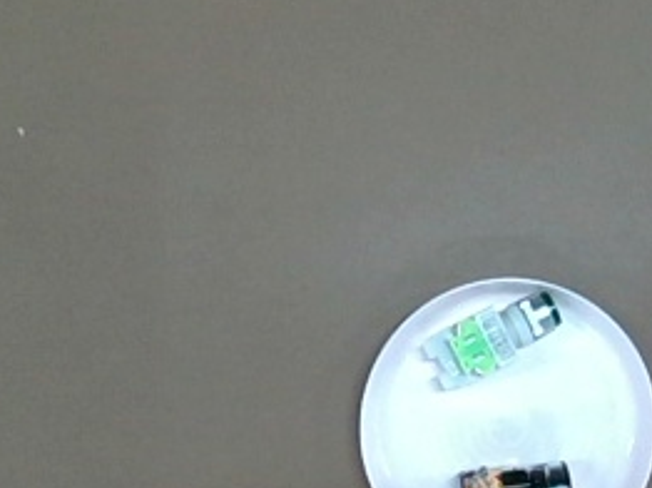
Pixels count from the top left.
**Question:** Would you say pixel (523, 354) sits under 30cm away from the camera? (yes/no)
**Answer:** no

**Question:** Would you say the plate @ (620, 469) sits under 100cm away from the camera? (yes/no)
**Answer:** yes

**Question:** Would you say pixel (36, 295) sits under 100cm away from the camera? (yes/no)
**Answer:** yes

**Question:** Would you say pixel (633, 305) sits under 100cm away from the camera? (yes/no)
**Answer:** yes

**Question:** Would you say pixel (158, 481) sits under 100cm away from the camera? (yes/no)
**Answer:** yes

